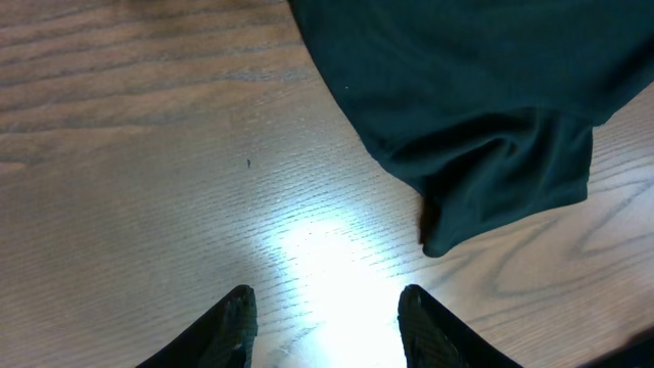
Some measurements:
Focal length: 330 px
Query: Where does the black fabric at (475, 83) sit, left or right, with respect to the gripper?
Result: Right.
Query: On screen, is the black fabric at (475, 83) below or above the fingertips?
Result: Above.
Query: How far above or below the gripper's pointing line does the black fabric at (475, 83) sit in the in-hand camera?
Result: 31mm up.
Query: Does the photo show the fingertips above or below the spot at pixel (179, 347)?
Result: Above.
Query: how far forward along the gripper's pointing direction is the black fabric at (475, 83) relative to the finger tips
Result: 183mm.
